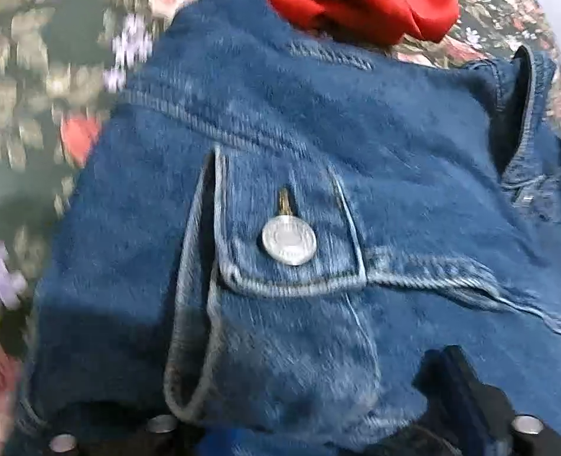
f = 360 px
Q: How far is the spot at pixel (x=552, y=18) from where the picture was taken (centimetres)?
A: 97.3 cm
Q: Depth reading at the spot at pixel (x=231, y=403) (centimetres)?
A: 8.3 cm
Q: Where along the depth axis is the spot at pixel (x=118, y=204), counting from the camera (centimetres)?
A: 10.4 cm
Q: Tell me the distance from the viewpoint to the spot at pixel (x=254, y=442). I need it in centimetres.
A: 8.6 cm
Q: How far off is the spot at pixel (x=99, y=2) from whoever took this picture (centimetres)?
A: 14.9 cm
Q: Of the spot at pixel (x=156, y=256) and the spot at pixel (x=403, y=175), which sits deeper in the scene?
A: the spot at pixel (x=403, y=175)
